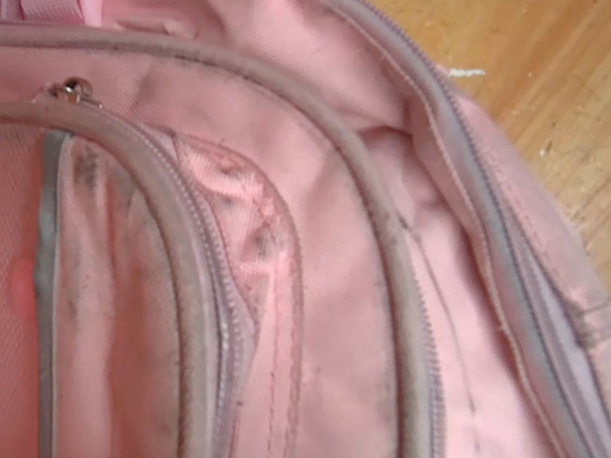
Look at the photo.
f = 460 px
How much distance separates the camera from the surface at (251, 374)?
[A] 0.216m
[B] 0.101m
[B]
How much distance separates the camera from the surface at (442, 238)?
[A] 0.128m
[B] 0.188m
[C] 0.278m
[A]
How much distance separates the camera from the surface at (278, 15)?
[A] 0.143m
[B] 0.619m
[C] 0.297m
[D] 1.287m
[A]
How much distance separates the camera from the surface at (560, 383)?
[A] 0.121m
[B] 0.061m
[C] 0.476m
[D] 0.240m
[A]
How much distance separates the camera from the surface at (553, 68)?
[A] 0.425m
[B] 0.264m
[B]
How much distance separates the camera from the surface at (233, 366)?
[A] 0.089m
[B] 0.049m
[A]
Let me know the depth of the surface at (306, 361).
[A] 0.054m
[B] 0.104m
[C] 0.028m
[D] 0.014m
[B]
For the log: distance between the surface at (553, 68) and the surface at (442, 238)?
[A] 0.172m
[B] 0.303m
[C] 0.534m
[A]
